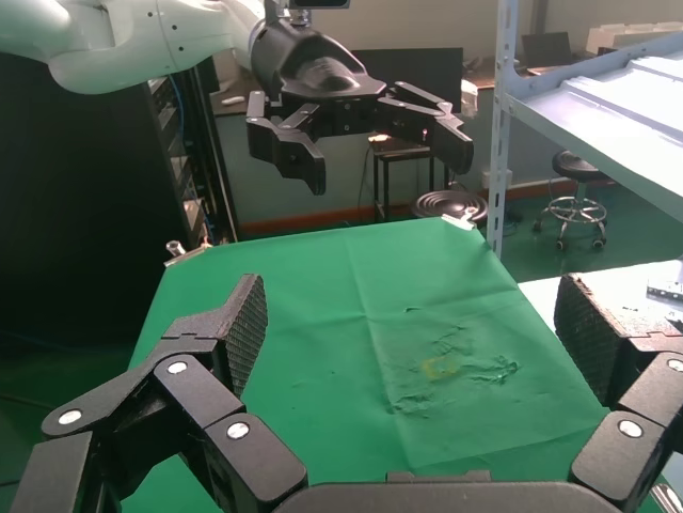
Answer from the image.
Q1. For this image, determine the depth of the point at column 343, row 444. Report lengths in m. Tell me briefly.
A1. It's roughly 0.493 metres from the lens.

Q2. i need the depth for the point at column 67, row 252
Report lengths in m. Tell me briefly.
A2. 1.667 metres.

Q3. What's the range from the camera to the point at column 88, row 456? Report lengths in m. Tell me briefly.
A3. Maybe 0.082 metres.

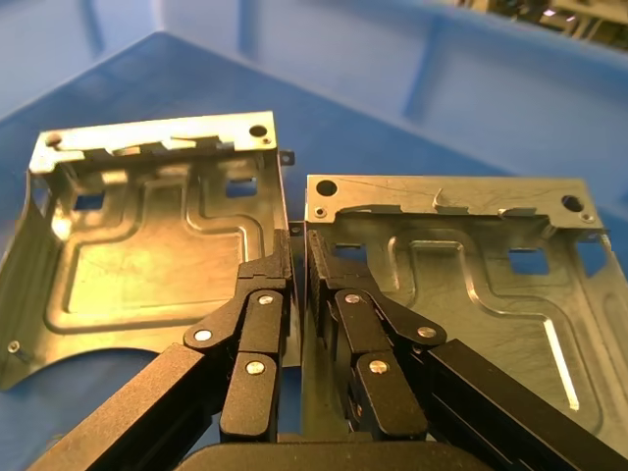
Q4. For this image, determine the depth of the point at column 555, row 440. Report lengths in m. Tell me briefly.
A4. It's roughly 0.074 metres from the lens.

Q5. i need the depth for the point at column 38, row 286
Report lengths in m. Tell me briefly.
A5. 0.174 metres.

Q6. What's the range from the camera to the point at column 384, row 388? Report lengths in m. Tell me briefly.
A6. Maybe 0.082 metres.

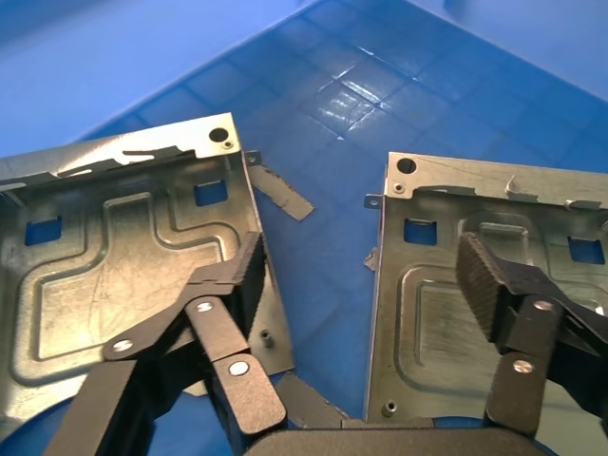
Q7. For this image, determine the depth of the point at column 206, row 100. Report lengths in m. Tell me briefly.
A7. It's roughly 0.271 metres from the lens.

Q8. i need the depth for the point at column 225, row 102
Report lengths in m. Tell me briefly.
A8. 0.269 metres.

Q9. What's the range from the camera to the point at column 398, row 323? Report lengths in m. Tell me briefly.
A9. Maybe 0.174 metres.

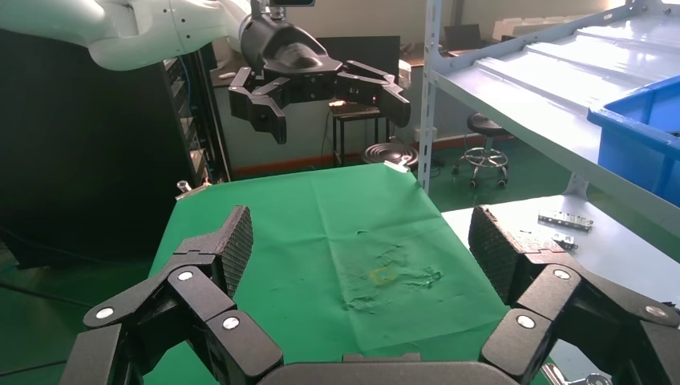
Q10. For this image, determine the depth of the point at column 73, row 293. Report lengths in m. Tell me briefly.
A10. It's roughly 1.634 metres from the lens.

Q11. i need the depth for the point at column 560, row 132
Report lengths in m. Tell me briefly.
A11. 0.412 metres.

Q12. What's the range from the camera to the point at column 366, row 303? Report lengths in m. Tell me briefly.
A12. Maybe 0.534 metres.

